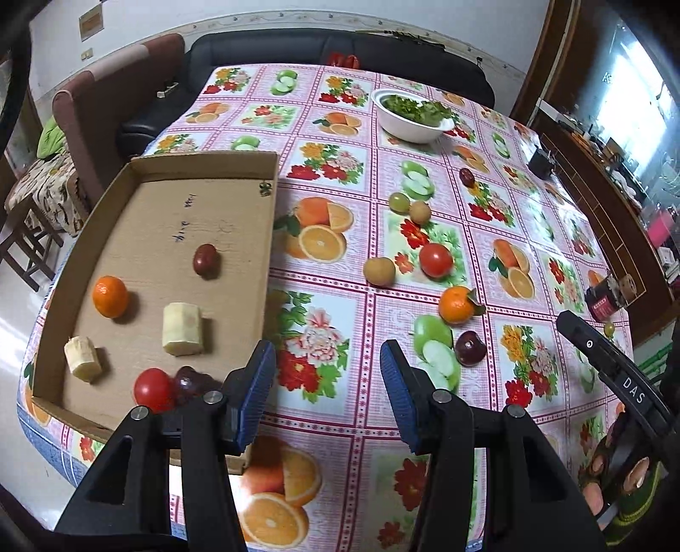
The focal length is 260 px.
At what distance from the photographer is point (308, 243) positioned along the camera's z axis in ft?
0.823

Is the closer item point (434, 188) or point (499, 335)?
point (499, 335)

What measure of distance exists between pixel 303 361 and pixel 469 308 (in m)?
0.143

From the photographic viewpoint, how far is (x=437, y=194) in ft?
1.041

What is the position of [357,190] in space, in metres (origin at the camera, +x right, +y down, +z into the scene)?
(0.037, -0.106, 0.302)

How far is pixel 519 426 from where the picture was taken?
5.5 cm

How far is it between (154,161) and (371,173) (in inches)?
11.09

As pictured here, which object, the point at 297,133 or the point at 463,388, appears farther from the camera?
the point at 297,133

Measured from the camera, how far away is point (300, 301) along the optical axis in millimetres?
218

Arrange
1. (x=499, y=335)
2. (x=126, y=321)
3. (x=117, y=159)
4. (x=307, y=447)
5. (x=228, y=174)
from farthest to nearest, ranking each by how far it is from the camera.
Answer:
(x=117, y=159), (x=228, y=174), (x=499, y=335), (x=126, y=321), (x=307, y=447)

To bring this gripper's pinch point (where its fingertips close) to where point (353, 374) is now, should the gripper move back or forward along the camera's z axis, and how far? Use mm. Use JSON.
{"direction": "forward", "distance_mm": 59}

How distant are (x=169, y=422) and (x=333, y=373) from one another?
0.138 meters

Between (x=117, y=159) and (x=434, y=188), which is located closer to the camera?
(x=434, y=188)

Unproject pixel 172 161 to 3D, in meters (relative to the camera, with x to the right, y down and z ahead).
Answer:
(-0.189, -0.143, 0.257)

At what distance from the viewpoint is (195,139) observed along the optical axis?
33.3 centimetres

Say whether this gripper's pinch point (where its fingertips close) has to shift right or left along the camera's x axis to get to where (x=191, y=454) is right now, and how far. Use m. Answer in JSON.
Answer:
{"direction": "left", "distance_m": 0.034}

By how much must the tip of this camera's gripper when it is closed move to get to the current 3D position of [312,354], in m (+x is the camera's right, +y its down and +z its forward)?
(-0.011, 0.023, 0.064)

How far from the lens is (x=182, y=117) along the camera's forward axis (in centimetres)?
36.9

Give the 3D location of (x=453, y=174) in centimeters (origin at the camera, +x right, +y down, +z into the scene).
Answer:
(19.6, -16.1, 35.0)

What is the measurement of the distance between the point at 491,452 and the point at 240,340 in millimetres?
177

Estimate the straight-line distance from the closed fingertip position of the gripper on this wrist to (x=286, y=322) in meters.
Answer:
0.082

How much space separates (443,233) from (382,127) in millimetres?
251

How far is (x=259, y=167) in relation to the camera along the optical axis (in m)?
0.279

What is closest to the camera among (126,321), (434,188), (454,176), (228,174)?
(126,321)

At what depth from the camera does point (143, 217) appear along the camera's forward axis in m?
0.239

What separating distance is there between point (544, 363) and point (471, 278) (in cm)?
13.4

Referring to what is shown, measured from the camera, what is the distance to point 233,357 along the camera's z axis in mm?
180
